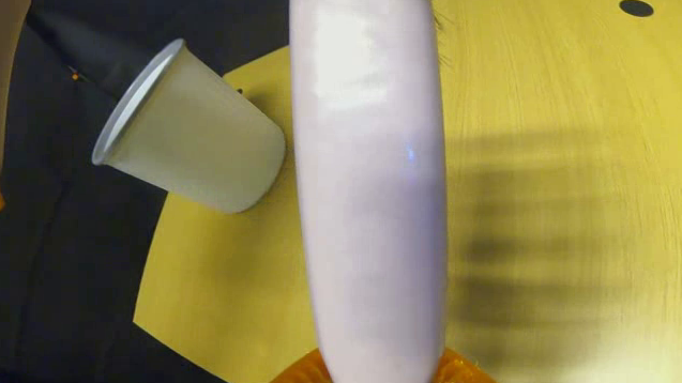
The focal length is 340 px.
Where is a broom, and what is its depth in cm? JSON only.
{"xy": [369, 173], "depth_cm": 7.6}
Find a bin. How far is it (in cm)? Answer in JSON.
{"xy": [186, 129], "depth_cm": 37.2}
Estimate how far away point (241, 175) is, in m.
0.457
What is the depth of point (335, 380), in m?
0.091
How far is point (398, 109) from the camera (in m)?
0.074
